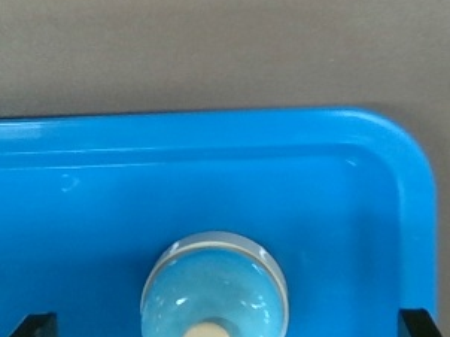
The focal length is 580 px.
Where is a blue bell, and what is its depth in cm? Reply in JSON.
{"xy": [212, 312], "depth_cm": 22.3}
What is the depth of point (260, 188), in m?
0.253
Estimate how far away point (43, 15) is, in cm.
24.9
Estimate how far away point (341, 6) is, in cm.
24.7
